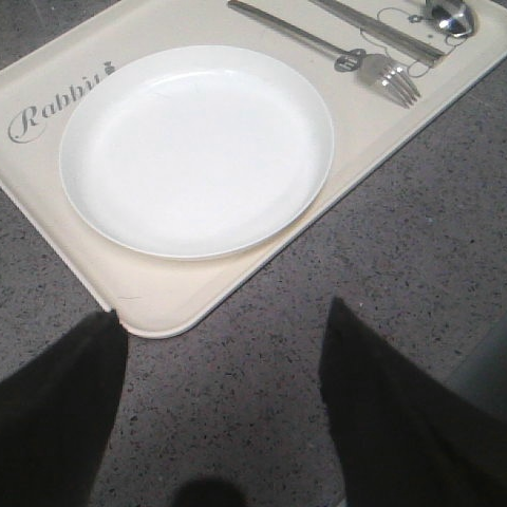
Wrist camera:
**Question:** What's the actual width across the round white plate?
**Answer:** 18.2 cm

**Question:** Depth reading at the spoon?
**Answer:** 40.8 cm

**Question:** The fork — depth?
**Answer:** 39.1 cm

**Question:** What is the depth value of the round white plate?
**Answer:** 36.3 cm

